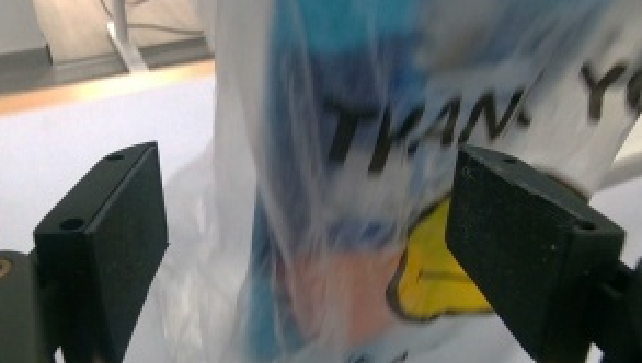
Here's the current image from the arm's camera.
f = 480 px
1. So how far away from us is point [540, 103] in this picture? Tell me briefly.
0.213 metres, roughly.
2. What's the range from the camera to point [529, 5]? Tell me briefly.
Somewhere near 0.175 metres.
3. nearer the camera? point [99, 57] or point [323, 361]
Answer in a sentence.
It looks like point [323, 361] is nearer.
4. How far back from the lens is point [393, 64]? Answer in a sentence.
Its depth is about 0.157 metres.
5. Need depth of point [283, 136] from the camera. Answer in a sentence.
I'd estimate 0.154 metres.
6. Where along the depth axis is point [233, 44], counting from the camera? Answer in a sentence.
The camera is 0.145 metres from point [233, 44].
